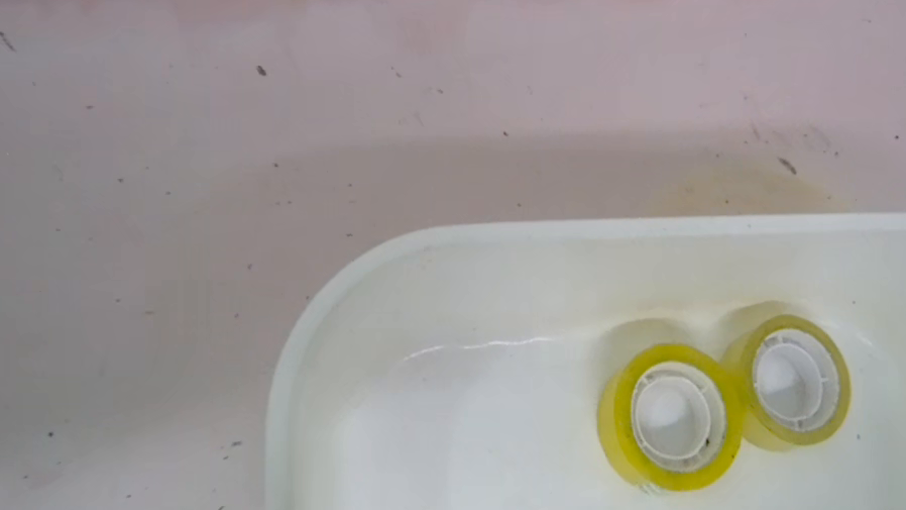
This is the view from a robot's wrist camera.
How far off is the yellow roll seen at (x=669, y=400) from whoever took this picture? ~9.8in
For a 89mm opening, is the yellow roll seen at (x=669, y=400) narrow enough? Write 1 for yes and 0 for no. 1
